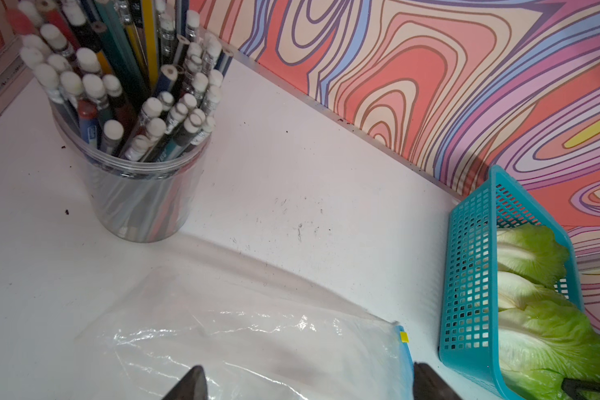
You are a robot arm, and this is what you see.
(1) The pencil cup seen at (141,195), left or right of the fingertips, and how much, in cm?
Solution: 11.7 centimeters to the left
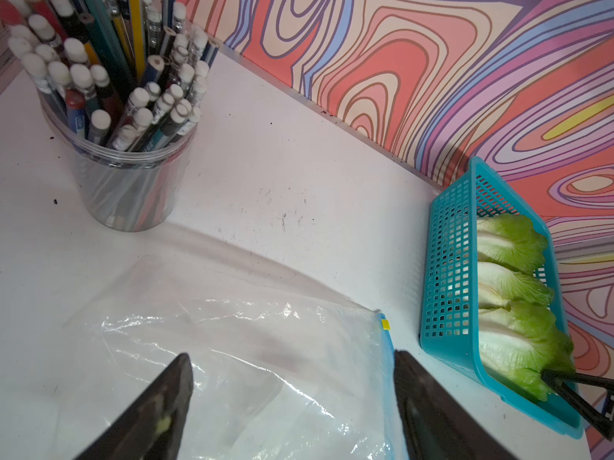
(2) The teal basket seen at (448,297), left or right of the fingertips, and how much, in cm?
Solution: 23.1 centimeters to the right
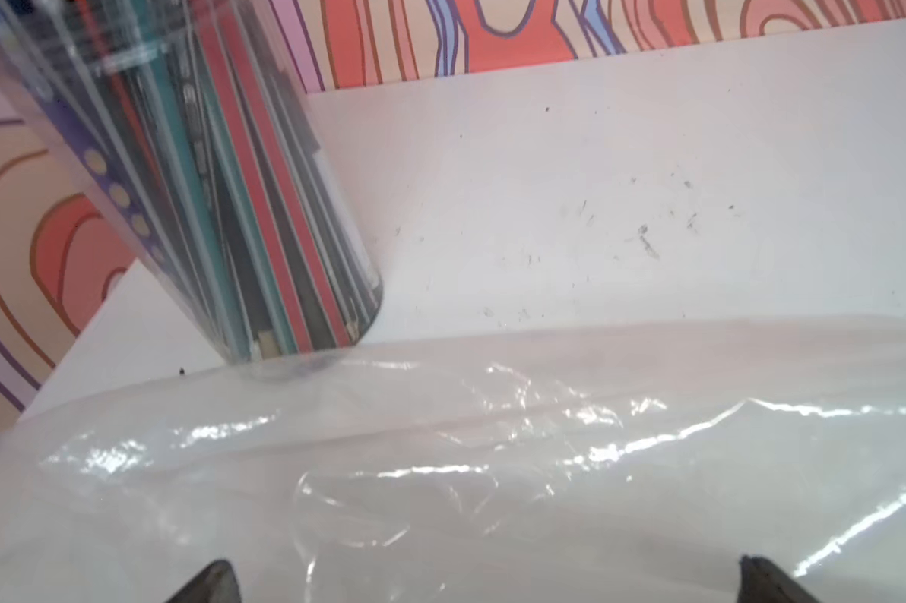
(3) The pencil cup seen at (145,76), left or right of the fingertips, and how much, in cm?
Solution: 9.6 centimeters to the left
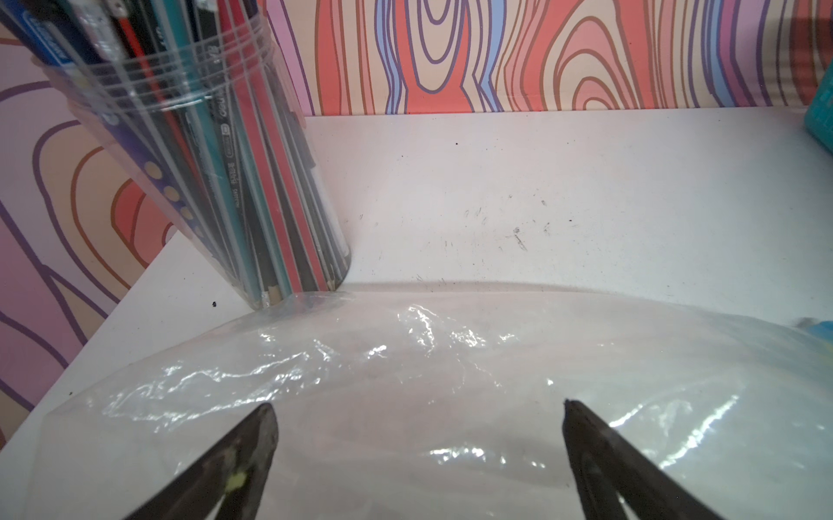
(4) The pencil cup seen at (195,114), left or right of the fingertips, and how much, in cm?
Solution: 8.4 centimeters to the left
